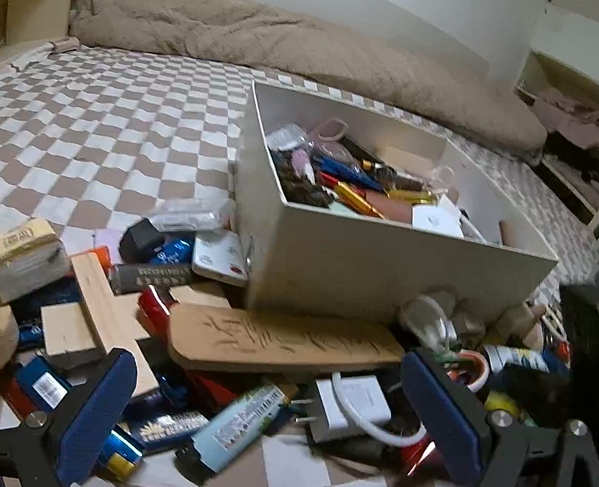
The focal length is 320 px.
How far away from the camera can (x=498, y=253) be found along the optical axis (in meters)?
0.210

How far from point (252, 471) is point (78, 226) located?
232 mm

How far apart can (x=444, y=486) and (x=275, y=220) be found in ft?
0.713

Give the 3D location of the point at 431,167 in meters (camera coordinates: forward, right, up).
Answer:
(0.389, 0.176, 0.102)

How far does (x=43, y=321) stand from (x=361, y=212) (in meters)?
0.237

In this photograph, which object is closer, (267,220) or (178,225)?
(267,220)

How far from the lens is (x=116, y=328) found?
142 millimetres

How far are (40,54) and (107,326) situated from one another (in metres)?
0.780

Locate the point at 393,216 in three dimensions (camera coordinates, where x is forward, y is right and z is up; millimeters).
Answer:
(264, 81, 24)

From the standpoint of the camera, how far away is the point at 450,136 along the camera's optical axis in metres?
0.993

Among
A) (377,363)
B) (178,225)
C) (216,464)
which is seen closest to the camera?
(216,464)

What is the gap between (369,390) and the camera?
183 mm

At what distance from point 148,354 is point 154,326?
16 mm

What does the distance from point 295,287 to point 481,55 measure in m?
1.648

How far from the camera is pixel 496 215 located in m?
0.340

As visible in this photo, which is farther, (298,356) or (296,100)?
(296,100)

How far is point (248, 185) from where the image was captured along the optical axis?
0.244 m

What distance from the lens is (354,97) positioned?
2.978 feet

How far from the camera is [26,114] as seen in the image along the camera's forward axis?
308 mm

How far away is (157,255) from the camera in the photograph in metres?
0.211

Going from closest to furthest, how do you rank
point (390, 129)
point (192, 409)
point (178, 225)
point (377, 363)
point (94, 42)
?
1. point (192, 409)
2. point (377, 363)
3. point (178, 225)
4. point (390, 129)
5. point (94, 42)

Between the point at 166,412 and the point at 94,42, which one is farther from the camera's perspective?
the point at 94,42

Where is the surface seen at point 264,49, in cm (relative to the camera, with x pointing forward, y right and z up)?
(82.2, -9.0, 58.0)
